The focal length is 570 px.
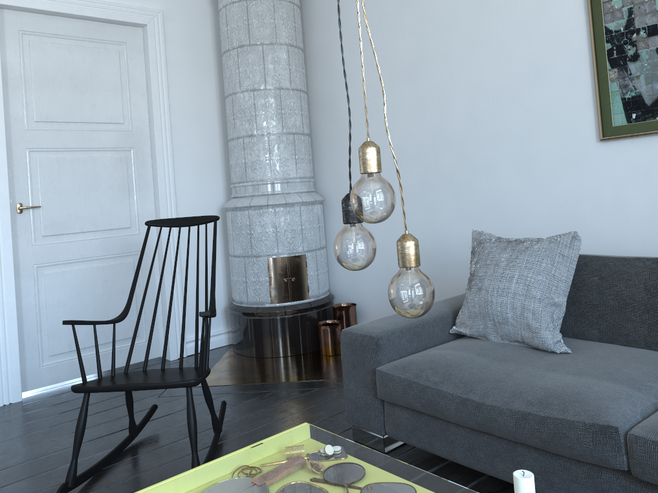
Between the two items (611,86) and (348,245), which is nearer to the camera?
(348,245)

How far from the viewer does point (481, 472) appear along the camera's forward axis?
2209 mm

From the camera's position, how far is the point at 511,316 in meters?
2.36

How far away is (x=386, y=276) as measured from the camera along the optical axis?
388 cm

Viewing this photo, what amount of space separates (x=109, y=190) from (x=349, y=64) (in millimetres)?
1853

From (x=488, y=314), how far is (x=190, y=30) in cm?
302

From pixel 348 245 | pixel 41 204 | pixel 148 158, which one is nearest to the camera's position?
pixel 348 245

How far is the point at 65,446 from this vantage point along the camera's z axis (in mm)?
2756

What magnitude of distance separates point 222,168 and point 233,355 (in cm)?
136

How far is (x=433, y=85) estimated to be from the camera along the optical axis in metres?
3.37

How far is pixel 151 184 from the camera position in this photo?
3993 millimetres

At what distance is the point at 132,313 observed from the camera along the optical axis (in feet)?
13.0

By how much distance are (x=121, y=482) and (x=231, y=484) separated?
27.1ft

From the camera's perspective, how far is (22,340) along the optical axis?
3515mm

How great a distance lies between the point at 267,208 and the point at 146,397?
136cm

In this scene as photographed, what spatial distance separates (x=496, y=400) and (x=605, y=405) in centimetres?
34

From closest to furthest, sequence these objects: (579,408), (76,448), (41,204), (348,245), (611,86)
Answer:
(348,245), (579,408), (76,448), (611,86), (41,204)

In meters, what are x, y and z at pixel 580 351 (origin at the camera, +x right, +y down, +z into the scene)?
(0.96, 0.40, 2.24)

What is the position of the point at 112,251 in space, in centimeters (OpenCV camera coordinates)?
(-144, 3, 384)

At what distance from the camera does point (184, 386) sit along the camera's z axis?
2259 millimetres

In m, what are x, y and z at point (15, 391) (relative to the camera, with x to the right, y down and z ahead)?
(-1.82, 0.83, 3.43)

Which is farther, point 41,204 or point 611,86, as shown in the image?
point 41,204

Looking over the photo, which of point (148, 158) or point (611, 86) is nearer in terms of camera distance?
point (611, 86)
